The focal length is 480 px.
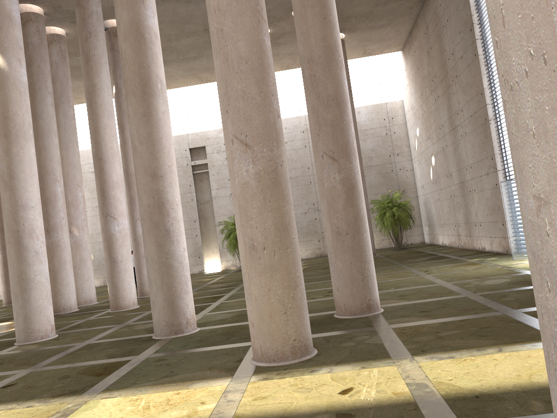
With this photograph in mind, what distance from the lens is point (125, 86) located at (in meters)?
9.20

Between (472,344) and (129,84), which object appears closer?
(472,344)

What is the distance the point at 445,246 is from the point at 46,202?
669 inches

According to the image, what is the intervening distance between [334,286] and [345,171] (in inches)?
79.8

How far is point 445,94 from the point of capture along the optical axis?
19.3 metres

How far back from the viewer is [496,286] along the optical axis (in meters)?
9.53

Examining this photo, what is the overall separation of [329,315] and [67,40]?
16650mm

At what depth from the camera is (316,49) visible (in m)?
8.55

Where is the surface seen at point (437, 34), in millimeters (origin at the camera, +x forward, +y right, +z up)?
(19214, 6338, 6944)

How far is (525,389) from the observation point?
13.4ft

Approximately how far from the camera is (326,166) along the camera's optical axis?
8495 mm

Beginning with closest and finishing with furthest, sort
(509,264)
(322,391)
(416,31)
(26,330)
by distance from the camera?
(322,391)
(26,330)
(509,264)
(416,31)

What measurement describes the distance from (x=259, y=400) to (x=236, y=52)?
414cm

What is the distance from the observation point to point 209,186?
93.2 feet

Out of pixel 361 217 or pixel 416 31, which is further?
pixel 416 31

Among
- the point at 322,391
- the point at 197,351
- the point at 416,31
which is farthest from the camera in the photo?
the point at 416,31

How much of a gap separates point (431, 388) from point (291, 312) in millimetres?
2062

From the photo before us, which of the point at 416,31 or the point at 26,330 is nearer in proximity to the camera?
the point at 26,330

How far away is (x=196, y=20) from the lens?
1923 centimetres

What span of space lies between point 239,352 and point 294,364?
4.30 feet

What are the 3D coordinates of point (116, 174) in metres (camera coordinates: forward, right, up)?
(14.69, -4.94, 1.05)

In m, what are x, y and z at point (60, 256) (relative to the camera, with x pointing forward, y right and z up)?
(16.06, -7.25, -1.57)

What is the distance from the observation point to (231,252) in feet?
83.6
